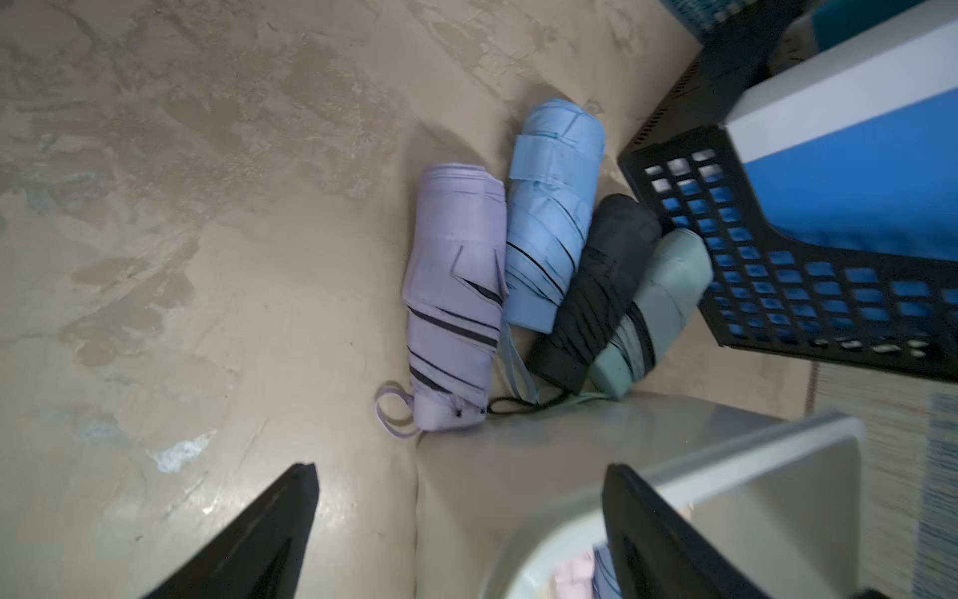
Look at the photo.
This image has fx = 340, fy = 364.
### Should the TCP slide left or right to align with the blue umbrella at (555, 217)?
right

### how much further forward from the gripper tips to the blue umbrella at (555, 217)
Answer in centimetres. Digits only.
16.8

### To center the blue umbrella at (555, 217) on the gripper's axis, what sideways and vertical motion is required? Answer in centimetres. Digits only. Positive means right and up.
6.4, 2.5

